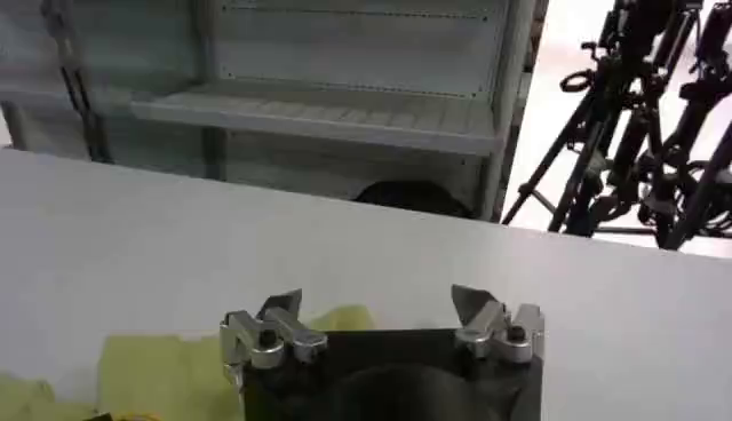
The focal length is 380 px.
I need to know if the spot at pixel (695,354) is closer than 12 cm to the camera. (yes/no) no
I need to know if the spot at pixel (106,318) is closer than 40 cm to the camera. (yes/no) yes
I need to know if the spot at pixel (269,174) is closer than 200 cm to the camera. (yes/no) yes
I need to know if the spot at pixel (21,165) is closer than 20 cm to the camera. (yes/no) no
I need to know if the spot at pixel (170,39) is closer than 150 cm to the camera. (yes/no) yes
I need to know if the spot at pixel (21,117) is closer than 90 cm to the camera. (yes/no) no
